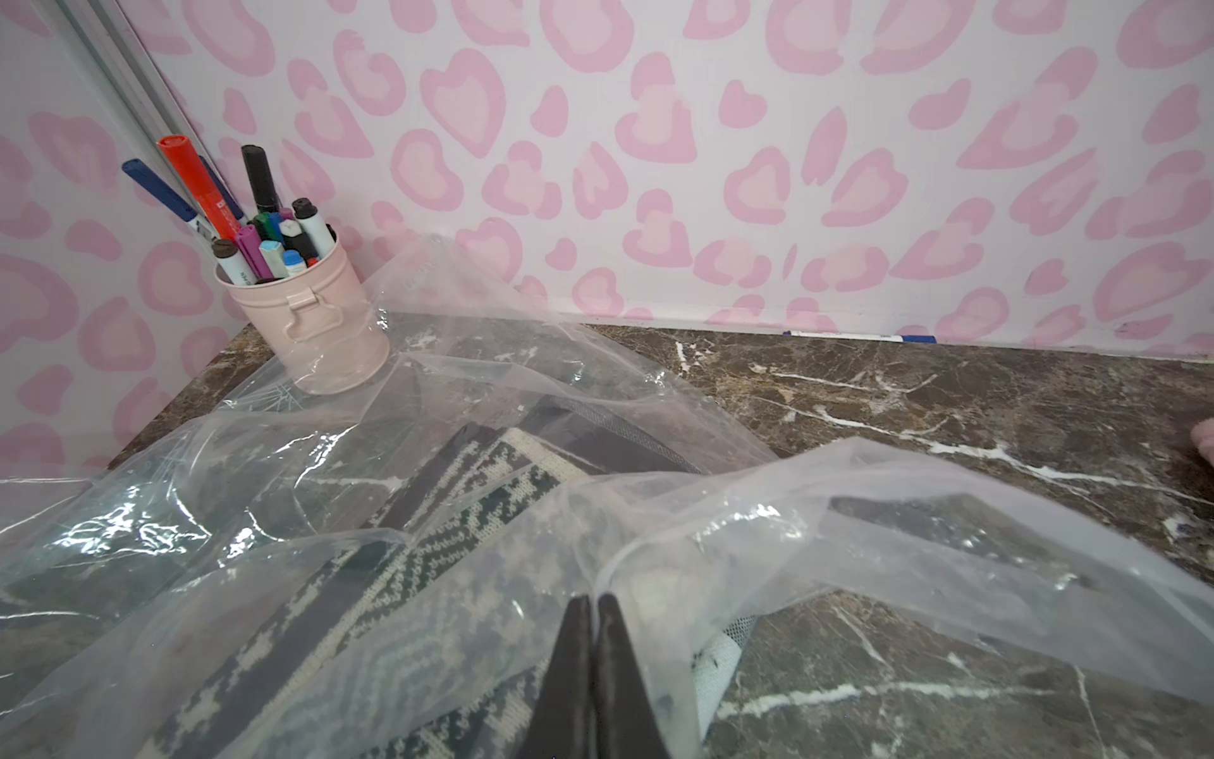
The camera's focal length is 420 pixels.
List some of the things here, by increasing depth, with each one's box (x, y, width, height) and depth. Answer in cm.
1. red marker: [158, 135, 82, 106], 26.5 cm
2. blue marker: [121, 159, 98, 83], 28.2 cm
3. white marker: [212, 239, 45, 48], 30.4 cm
4. purple marker: [236, 225, 40, 54], 31.0 cm
5. white marker: [259, 240, 30, 39], 31.5 cm
6. black marker: [280, 219, 40, 46], 32.4 cm
7. black marker: [241, 145, 40, 70], 33.1 cm
8. pink pen cup: [216, 241, 173, 154], 35.3 cm

